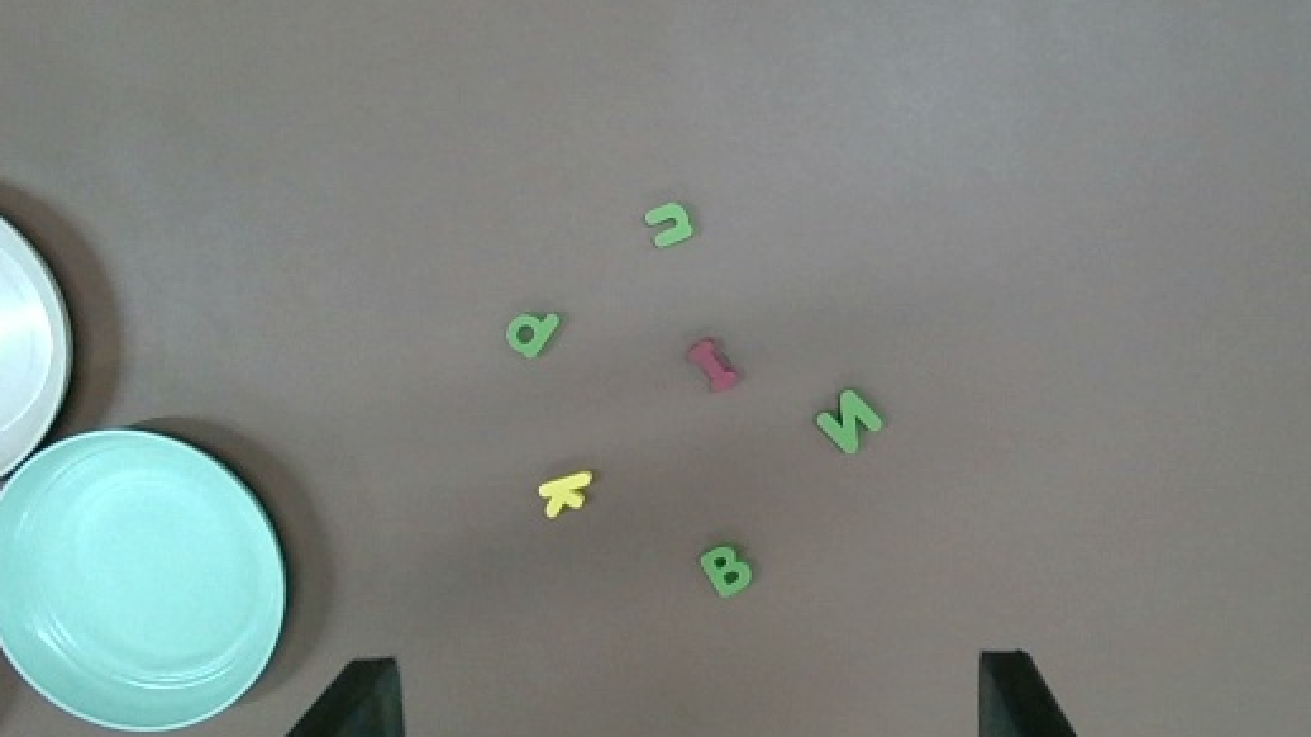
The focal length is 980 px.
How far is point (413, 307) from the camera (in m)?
0.611
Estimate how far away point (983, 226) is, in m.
0.587
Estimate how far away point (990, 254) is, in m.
0.589
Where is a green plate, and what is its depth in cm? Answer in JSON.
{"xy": [130, 555], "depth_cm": 63.6}
